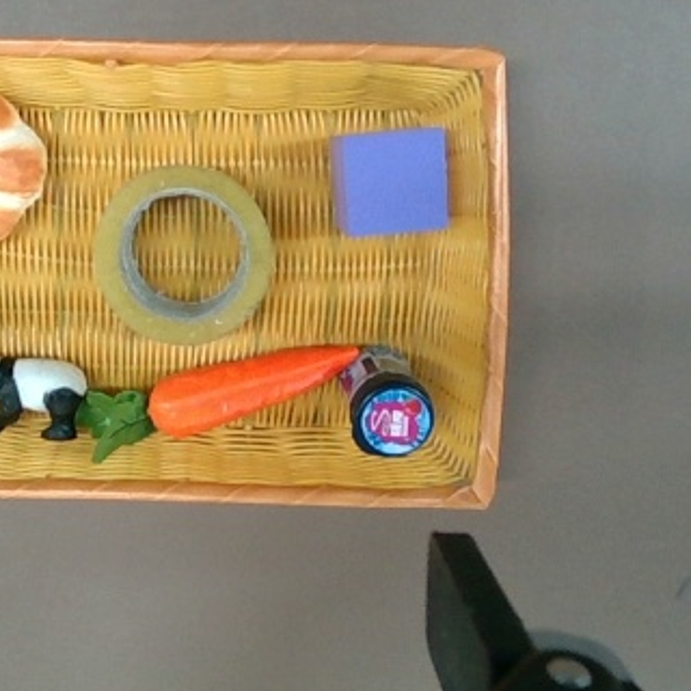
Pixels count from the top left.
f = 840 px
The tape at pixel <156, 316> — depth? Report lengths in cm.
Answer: 52.3 centimeters.
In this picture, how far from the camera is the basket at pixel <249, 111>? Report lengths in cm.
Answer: 55.3 centimeters.
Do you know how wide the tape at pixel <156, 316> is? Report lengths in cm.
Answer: 11.1 centimeters.
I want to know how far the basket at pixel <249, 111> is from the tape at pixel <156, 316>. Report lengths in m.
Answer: 0.149 meters.
